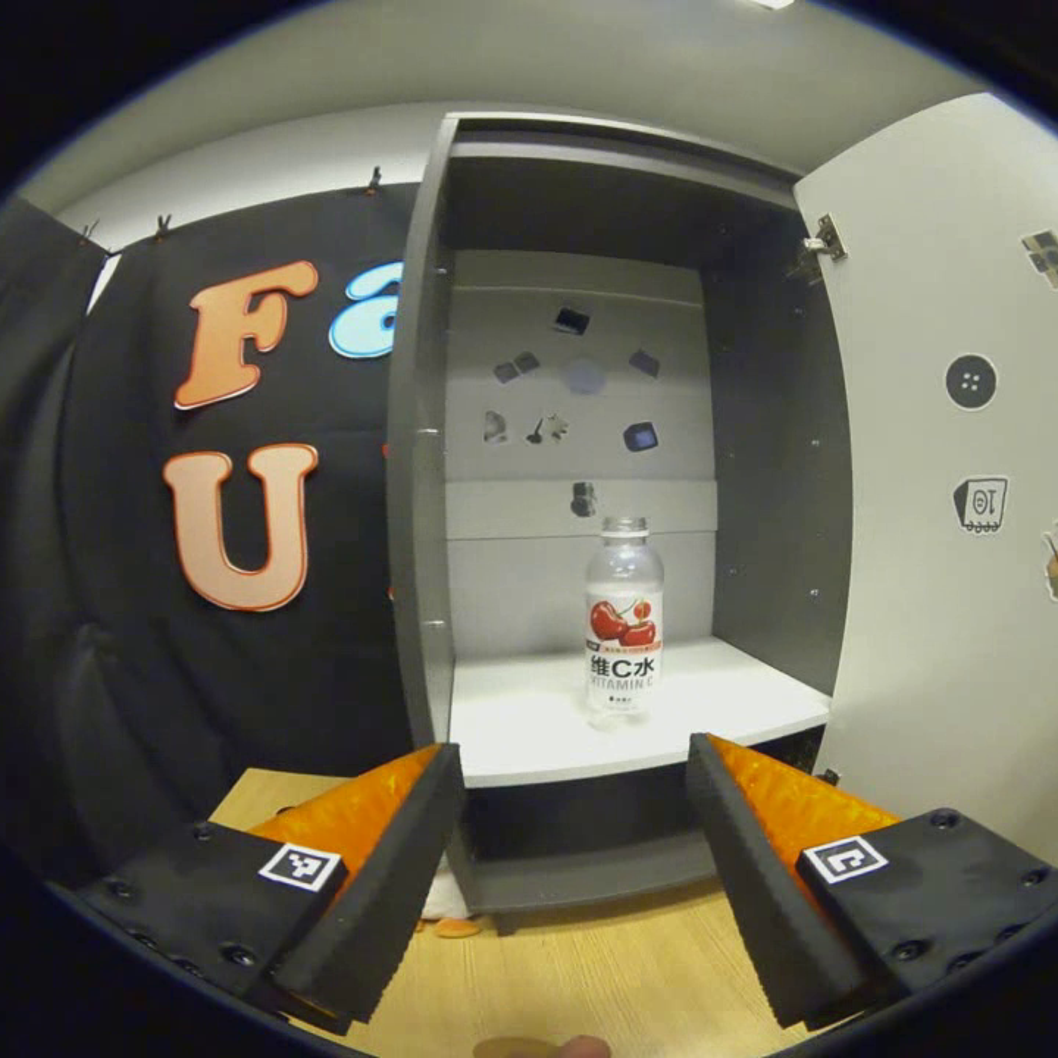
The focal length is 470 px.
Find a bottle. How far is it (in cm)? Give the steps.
Location: (625, 629)
Edge pixels: (585, 623), (663, 623)
Size in pixels = 663 - 585 = 78 px
Physical size ≈ 6.4 cm
Distance = focal length × physical size / size in pixels = 470 × 6.4 / 78 = 38.6 cm
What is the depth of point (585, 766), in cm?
33.2
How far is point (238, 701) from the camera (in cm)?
72.8
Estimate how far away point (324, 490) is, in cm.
74.0
